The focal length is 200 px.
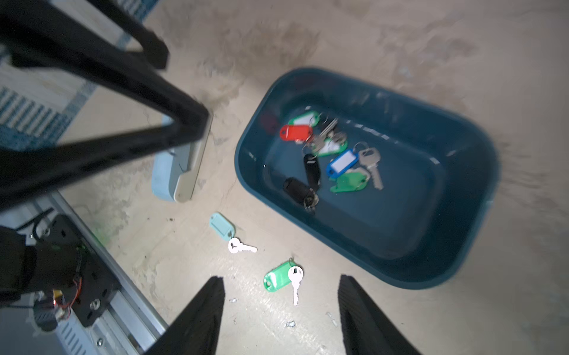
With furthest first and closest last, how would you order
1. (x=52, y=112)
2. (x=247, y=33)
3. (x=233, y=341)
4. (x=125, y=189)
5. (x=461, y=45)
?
(x=52, y=112) → (x=247, y=33) → (x=125, y=189) → (x=461, y=45) → (x=233, y=341)

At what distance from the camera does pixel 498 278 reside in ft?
0.682

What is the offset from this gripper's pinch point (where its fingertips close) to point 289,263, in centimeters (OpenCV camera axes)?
(1.0, 5.5, 16.4)

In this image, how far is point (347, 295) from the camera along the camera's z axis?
0.085 m

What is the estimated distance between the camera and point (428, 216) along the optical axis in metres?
0.233

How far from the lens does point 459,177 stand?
21.7 centimetres

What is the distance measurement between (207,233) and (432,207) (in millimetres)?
301

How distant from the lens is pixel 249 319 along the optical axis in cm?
25.6

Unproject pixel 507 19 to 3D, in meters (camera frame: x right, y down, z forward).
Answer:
(0.309, -0.199, 0.272)

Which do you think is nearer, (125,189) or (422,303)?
(422,303)

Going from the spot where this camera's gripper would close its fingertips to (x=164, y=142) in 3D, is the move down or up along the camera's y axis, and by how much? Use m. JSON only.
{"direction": "up", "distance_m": 0.065}

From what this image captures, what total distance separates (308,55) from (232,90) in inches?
5.66

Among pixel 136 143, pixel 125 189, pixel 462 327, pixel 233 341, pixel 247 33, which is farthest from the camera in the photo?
pixel 247 33

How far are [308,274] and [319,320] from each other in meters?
0.048

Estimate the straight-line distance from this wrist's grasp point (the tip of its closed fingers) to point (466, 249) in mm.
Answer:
172

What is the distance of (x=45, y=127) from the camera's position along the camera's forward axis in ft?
1.534

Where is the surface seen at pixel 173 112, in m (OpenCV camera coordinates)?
(-0.047, -0.026, 0.089)

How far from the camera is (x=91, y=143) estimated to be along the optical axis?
73 mm

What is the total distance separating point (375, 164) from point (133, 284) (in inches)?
15.55

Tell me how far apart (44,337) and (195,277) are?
27.5 cm

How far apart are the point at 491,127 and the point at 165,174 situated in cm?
42.7

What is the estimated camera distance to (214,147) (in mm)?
337

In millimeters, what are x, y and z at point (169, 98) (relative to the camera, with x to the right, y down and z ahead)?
(-47, -30, 84)

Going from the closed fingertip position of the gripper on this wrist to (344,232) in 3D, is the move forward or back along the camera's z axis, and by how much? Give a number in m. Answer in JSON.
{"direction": "forward", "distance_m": 0.157}

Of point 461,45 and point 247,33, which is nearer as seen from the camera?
point 461,45

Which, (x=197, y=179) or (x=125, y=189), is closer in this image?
(x=197, y=179)

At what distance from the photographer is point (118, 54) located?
67 mm
